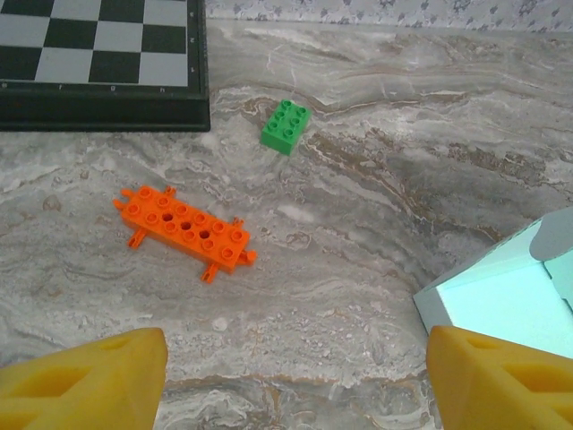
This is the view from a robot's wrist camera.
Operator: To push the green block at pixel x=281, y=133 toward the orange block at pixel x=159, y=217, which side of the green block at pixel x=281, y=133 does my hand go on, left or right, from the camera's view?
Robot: right
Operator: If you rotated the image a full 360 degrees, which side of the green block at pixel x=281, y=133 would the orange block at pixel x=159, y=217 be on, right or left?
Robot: left
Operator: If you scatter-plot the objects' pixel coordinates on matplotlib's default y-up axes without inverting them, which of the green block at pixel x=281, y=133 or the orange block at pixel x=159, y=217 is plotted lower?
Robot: the green block
